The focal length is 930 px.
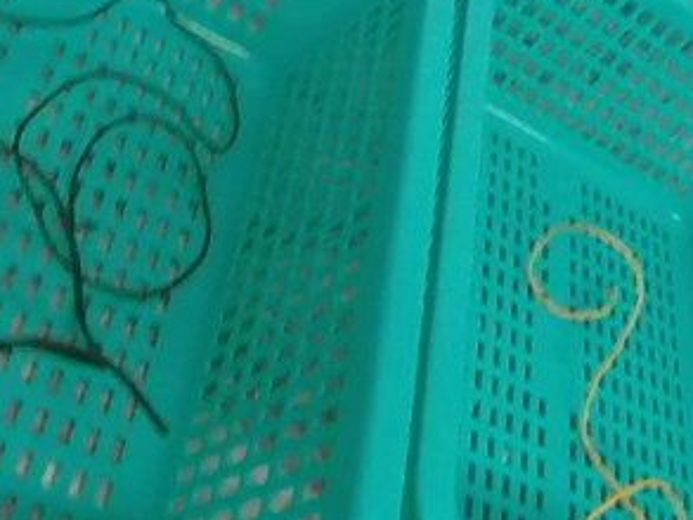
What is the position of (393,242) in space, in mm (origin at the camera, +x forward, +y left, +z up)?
(276, -14, 5)

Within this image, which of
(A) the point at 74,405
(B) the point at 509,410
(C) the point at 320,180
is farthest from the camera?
(B) the point at 509,410

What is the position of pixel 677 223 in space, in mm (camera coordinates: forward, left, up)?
(547, -197, 22)

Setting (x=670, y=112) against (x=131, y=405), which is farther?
(x=670, y=112)

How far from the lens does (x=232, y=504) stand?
0.267m

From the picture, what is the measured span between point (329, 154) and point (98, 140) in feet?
0.297

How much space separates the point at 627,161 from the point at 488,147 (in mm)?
97

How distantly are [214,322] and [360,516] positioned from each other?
0.135 m

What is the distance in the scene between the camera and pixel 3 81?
356mm

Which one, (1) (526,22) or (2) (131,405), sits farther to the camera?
(1) (526,22)

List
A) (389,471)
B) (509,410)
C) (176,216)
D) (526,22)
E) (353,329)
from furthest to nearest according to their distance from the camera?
1. (526,22)
2. (509,410)
3. (176,216)
4. (353,329)
5. (389,471)

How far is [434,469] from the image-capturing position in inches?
9.51

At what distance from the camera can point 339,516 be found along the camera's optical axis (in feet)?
0.748

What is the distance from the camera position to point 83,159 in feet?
1.154

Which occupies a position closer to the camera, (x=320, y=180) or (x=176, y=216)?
(x=320, y=180)

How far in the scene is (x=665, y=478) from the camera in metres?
0.438

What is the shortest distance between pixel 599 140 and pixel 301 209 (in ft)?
0.828

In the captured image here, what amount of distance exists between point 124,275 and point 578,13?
0.901 ft

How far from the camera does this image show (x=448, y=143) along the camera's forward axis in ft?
1.041

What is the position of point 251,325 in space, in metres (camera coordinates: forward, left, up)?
(0.318, 0.032, -0.022)

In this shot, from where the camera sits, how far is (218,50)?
1.391 ft

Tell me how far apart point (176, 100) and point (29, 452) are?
0.547 ft

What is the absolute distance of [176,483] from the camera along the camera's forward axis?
0.985 feet
